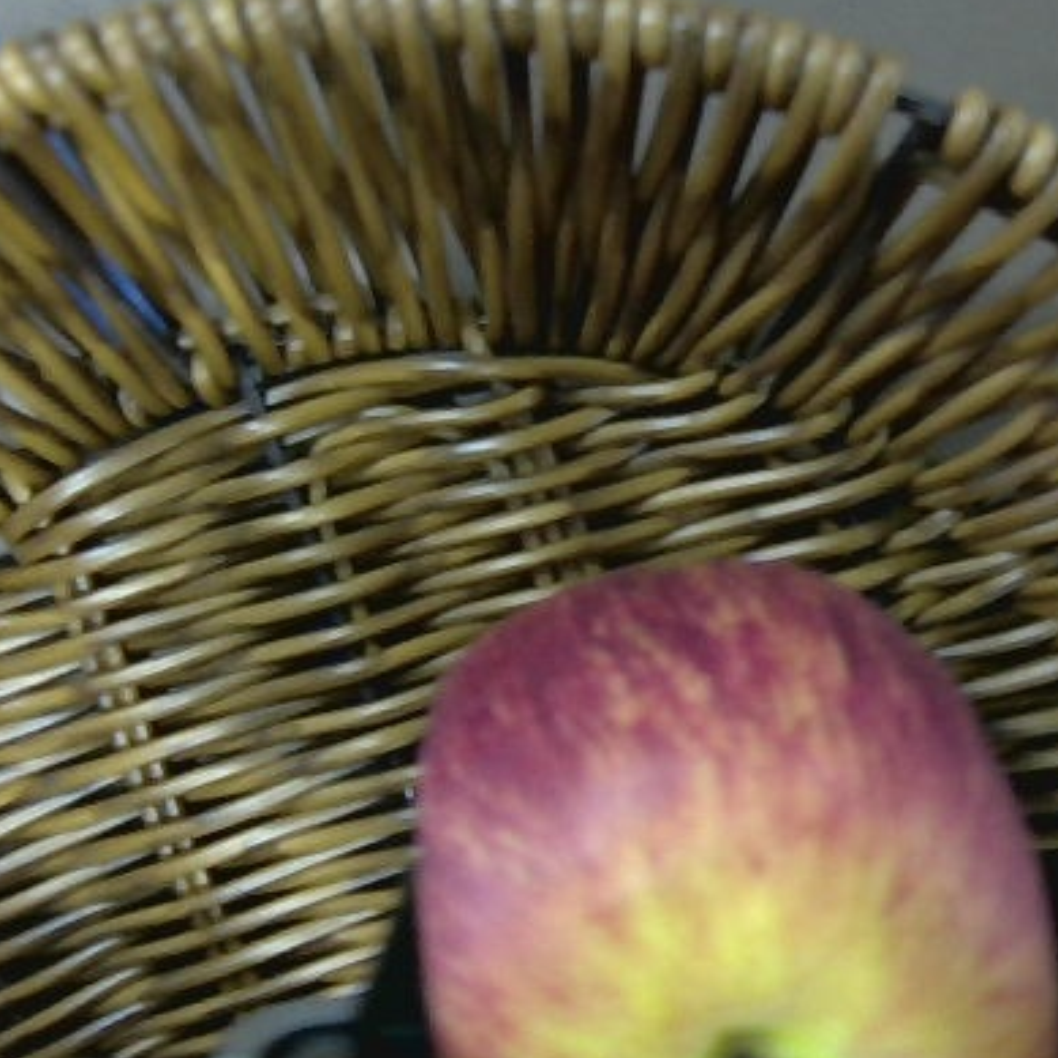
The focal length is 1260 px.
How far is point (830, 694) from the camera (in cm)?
10.4
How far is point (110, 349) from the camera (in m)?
0.141
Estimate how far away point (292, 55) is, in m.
0.114
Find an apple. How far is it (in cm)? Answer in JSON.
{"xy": [730, 863], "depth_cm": 9.6}
